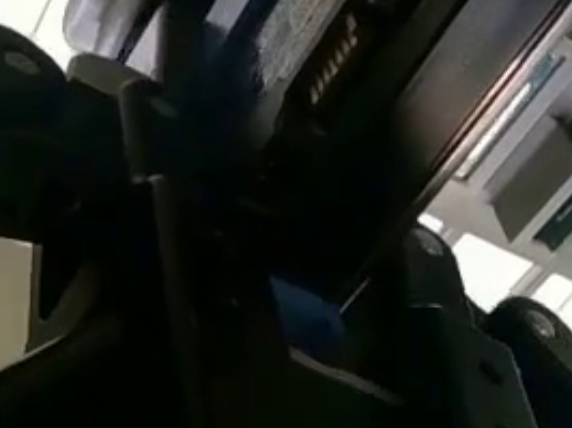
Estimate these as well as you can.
- the spot at (175, 345) → the spot at (80, 1) length (cm): 18.3
- depth reading for the spot at (287, 78) (cm): 11.3
- camera-to-spot at (504, 332) distance (cm): 11.4
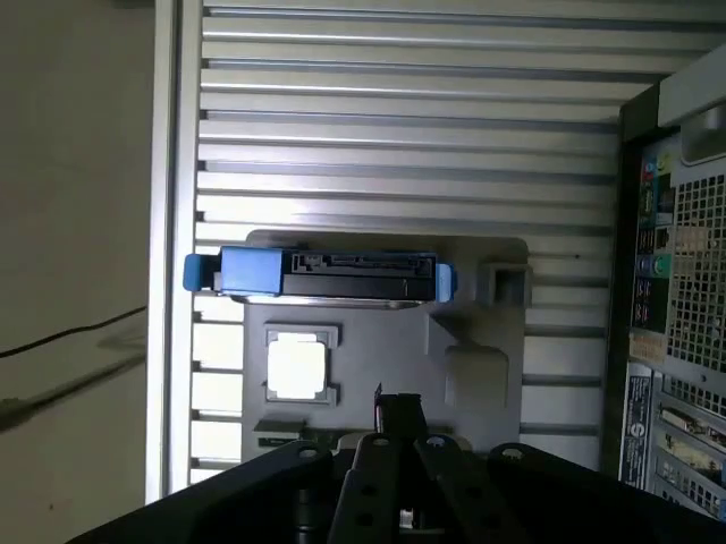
- the spot at (124, 170) → the spot at (621, 373) length (cm): 120.6
- depth reading for the spot at (618, 425) (cm): 33.2
- camera-to-spot at (96, 143) distance (cm): 115.1
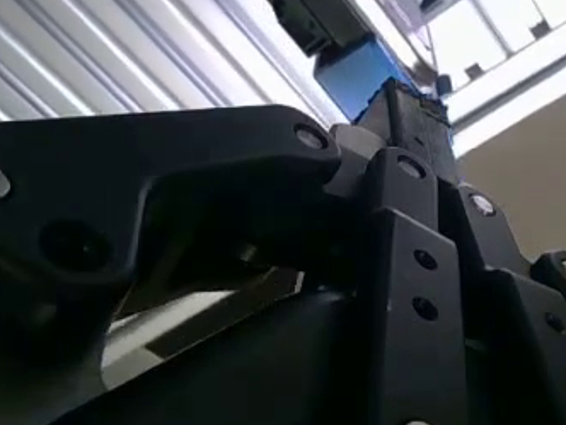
- the spot at (561, 214) → the spot at (273, 74) length (cm): 114.9
- depth reading for the spot at (420, 338) (cm): 7.6
- camera-to-spot at (33, 396) distance (cm): 6.8
